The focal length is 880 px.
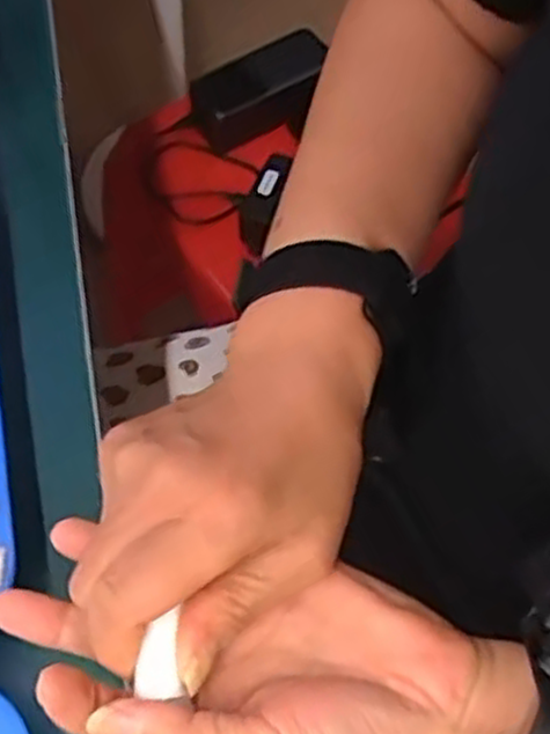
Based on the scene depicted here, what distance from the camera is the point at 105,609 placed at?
10.32 inches

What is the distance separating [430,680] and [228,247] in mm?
550

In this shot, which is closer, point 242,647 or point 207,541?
point 207,541

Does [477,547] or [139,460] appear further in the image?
[477,547]

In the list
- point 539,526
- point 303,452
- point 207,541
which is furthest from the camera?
point 539,526

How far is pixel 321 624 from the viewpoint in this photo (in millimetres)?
300

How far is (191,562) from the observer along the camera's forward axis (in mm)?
266

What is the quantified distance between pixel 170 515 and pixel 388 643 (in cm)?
8.5

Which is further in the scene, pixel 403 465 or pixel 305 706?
pixel 403 465

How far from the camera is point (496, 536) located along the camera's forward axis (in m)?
0.36

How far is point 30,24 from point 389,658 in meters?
0.64

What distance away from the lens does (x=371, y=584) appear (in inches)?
11.91

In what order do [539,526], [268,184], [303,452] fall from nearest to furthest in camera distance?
[303,452]
[539,526]
[268,184]

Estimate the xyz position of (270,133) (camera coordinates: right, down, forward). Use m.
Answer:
(-0.005, -0.208, 0.815)

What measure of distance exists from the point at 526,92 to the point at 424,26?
77 mm

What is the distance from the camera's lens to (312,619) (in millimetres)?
302

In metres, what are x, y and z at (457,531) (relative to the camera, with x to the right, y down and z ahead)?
(0.076, 0.069, 0.365)

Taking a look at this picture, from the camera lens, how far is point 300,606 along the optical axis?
0.997ft

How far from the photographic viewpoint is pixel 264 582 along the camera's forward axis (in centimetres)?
28.8

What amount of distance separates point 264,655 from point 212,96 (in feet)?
1.93

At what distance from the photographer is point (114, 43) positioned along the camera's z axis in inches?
50.66

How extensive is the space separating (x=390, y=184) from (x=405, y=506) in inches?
5.31

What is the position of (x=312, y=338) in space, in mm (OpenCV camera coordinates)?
(14, -10, 327)
